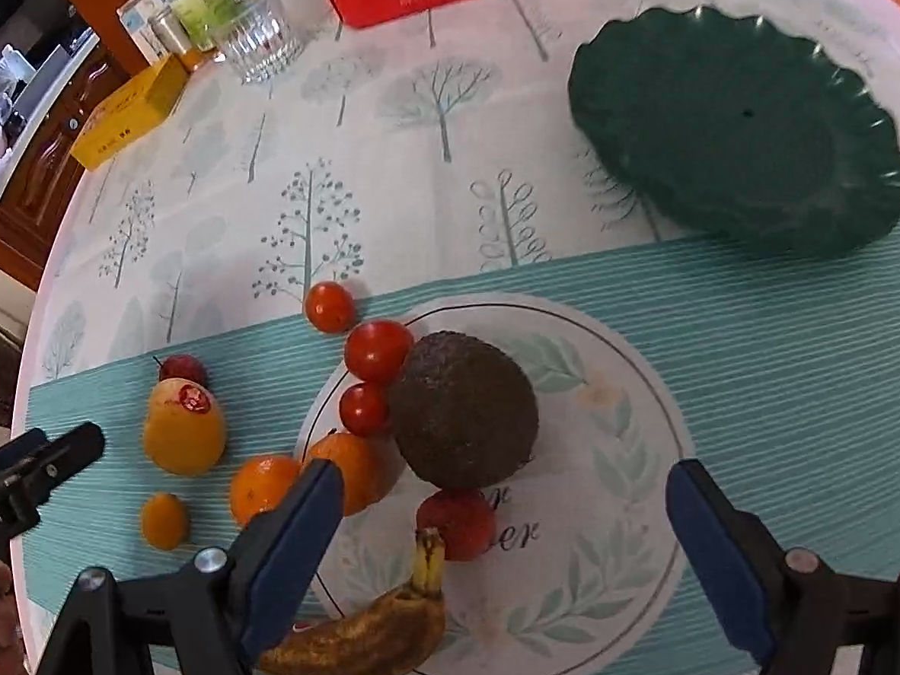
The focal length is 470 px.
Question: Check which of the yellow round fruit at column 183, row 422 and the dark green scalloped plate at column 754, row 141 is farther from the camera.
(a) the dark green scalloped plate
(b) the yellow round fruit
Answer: a

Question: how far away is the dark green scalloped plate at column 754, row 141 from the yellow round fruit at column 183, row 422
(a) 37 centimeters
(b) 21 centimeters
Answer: a

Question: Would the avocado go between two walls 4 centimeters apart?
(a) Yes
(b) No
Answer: b

